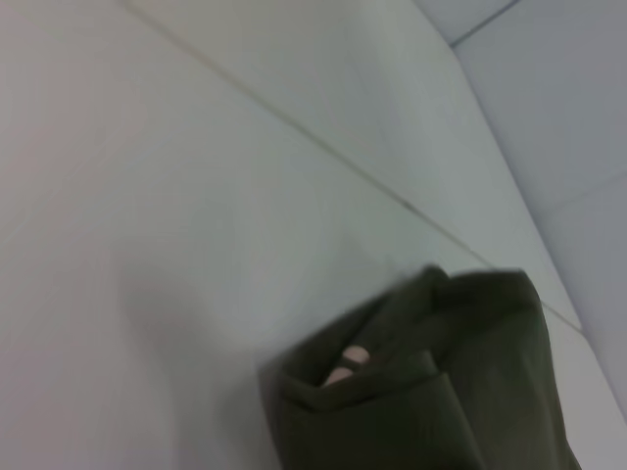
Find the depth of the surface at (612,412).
It's about 696mm away.
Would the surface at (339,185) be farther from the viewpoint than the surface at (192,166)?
Yes
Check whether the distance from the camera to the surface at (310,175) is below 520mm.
Yes
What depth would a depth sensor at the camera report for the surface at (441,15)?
It's 1009mm away.
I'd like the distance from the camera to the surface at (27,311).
Close to 157mm.
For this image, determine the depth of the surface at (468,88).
That's 994mm.
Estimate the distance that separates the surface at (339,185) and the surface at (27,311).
About 237mm apart.
